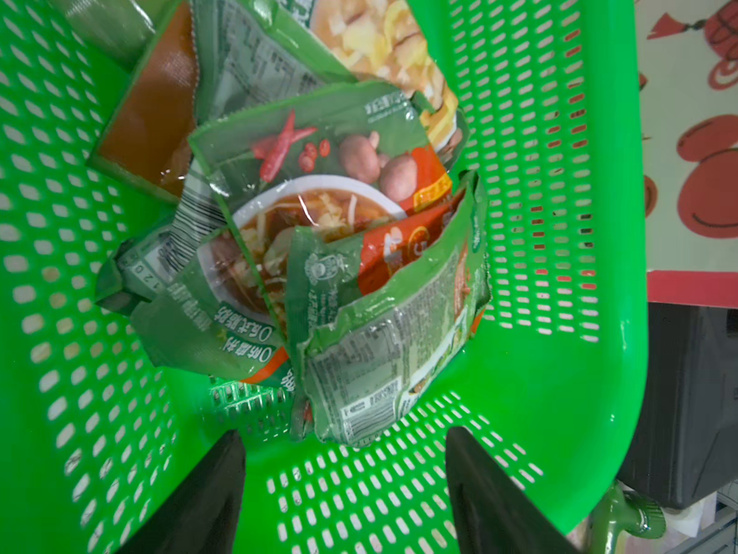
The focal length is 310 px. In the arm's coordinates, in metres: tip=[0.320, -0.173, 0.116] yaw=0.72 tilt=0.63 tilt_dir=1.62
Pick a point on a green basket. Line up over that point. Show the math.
Green basket: at (57, 435)
Where the gripper would land: (311, 404)
Error right in the picture ~ -0.074 m
Error up in the picture ~ 0.011 m (measured parallel to the ground, though from here the point appears below the landing spot)
Picture right, in the arm's axes = (cos(yaw), sin(yaw)) = (cos(0.72), sin(0.72)) = (0.752, 0.659)
Picture up, in the arm's axes = (-sin(yaw), cos(yaw)) = (-0.659, 0.752)
Move = error right * picture right + error up * picture up = -0.074 * (0.752, 0.659) + 0.011 * (-0.659, 0.752) = (-0.063, -0.040) m
New position = tip + move = (0.320, -0.173) + (-0.063, -0.040) = (0.257, -0.213) m
Length of the move = sqrt((-0.063)**2 + (-0.040)**2) = 0.075 m
Lined up before moving (within 0.02 m)? 0.075 >= 0.02, so no
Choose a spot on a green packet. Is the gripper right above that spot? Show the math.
Green packet: at (328, 160)
Where the gripper would land: (311, 404)
Error right in the picture ~ 0.001 m
Error up in the picture ~ 0.088 m
Picture right, in the arm's axes = (cos(yaw), sin(yaw)) = (cos(0.72), sin(0.72)) = (0.752, 0.659)
Picture up, in the arm's axes = (-sin(yaw), cos(yaw)) = (-0.659, 0.752)
Move = error right * picture right + error up * picture up = 0.001 * (0.752, 0.659) + 0.088 * (-0.659, 0.752) = (-0.057, 0.067) m
New position = tip + move = (0.320, -0.173) + (-0.057, 0.067) = (0.263, -0.106) m
Length of the move = sqrt((-0.057)**2 + 0.067**2) = 0.088 m
Lined up (within 0.02 m)? 0.088 >= 0.02, so no
